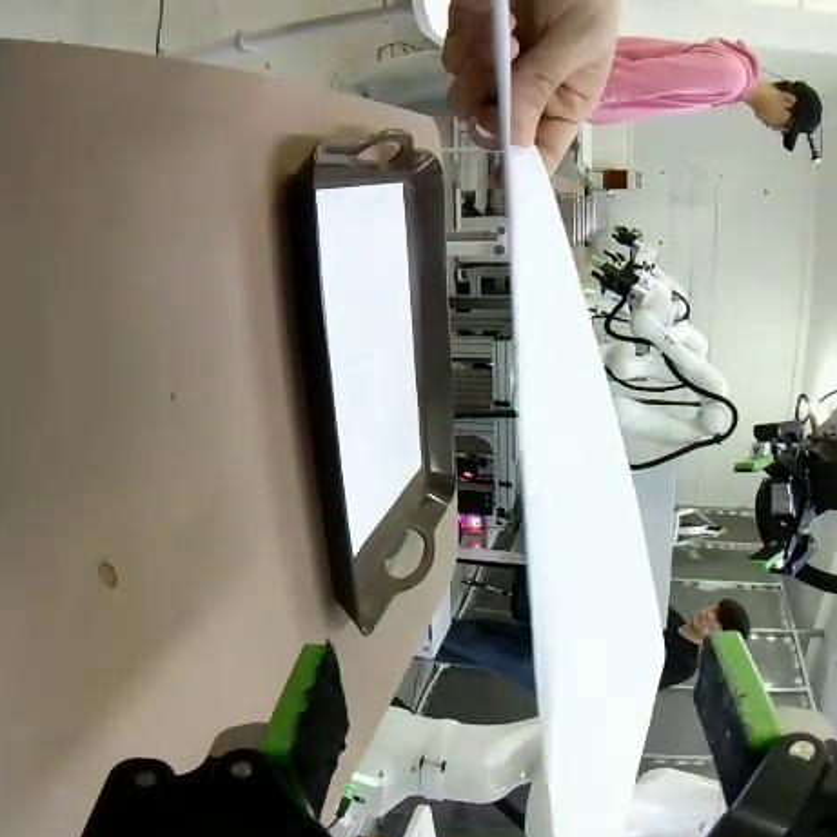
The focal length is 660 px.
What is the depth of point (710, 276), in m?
4.838
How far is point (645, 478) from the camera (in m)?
2.287
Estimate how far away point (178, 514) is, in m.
0.328
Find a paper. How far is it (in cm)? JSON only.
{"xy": [364, 240], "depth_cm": 52.6}
